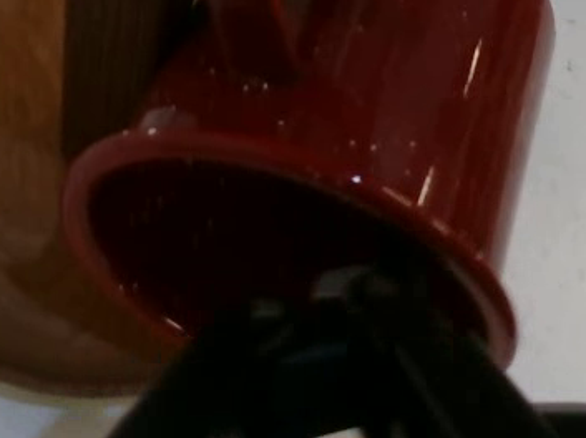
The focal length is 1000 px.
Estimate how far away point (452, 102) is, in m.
0.199
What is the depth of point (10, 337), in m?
0.270
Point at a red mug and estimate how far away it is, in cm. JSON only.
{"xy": [337, 120], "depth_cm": 18.7}
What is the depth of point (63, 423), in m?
0.267
